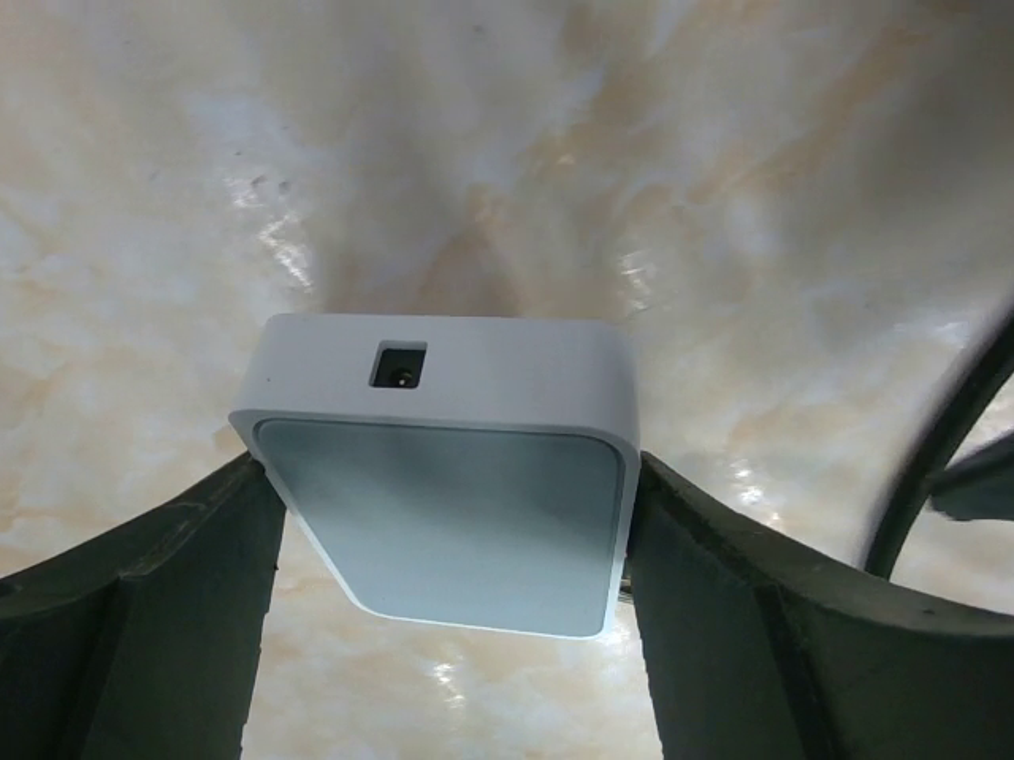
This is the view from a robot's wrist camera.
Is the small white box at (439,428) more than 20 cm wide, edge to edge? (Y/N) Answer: N.
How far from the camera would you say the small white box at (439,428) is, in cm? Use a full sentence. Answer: The distance from the camera to the small white box at (439,428) is 10.8 cm.
